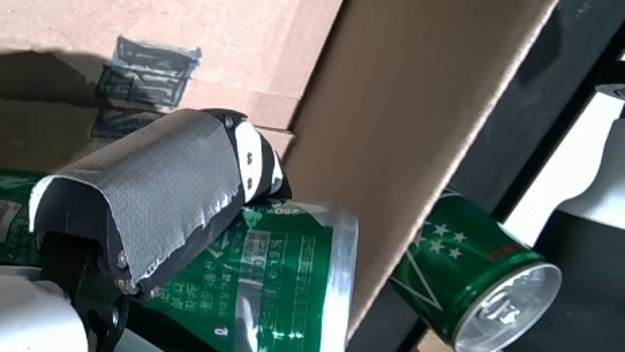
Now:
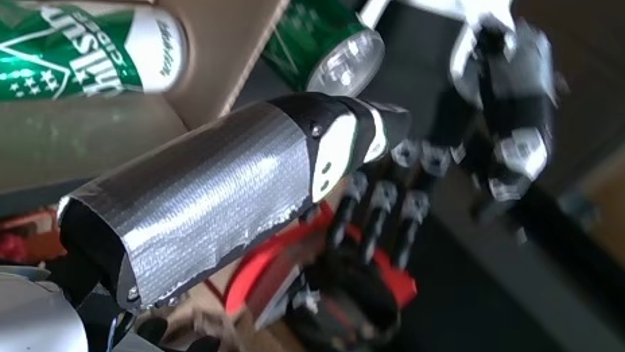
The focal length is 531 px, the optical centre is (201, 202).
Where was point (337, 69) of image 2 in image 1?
[497, 308]
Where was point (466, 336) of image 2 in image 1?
out of view
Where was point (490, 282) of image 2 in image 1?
out of view
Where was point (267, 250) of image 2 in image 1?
out of view
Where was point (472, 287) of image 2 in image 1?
out of view
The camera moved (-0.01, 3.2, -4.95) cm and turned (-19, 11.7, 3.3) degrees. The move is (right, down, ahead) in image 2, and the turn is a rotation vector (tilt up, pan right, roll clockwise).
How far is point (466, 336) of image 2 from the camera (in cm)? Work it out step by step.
Match in image 1: out of view, so can't triangulate
Depth by eye ~ 277.2 cm
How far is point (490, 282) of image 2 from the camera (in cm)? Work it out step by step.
Match in image 1: out of view, so can't triangulate
Depth by eye ~ 260.0 cm
